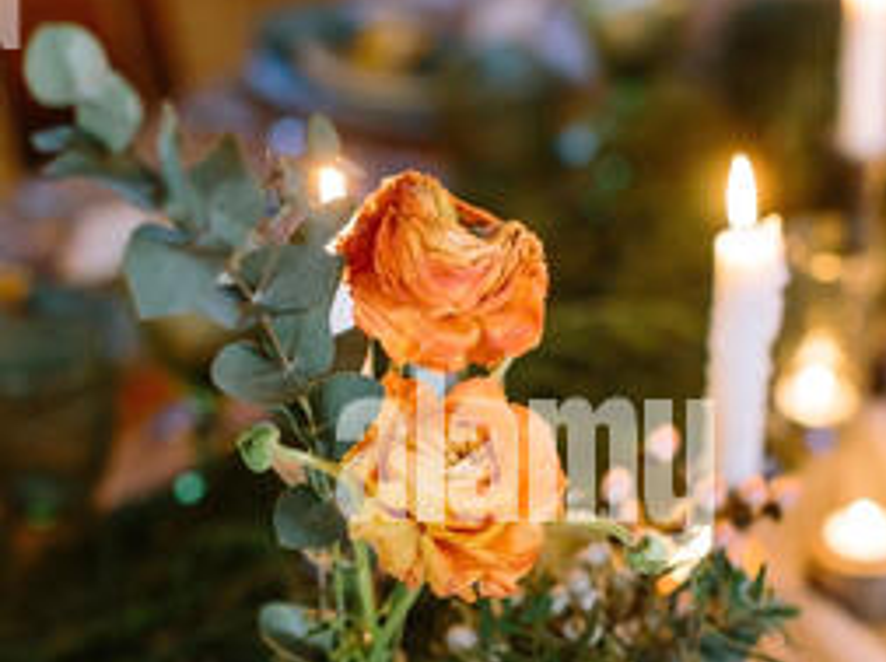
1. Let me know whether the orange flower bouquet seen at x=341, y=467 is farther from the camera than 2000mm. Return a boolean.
False
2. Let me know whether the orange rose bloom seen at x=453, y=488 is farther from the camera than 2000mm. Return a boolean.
False
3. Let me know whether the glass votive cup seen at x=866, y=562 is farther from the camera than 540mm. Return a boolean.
True
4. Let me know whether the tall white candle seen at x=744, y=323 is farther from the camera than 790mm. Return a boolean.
True
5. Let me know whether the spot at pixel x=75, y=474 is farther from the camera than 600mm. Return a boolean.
True
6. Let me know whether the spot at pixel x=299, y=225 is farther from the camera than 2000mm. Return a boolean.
False
